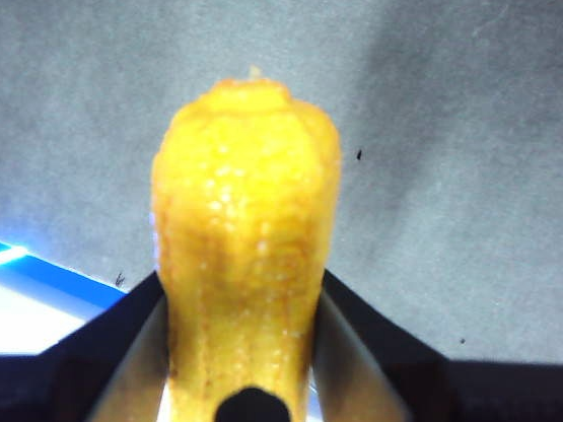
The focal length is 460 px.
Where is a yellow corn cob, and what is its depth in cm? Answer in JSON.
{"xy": [245, 164], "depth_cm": 9.3}
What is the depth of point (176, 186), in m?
0.096
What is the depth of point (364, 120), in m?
0.261
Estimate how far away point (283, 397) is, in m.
0.106
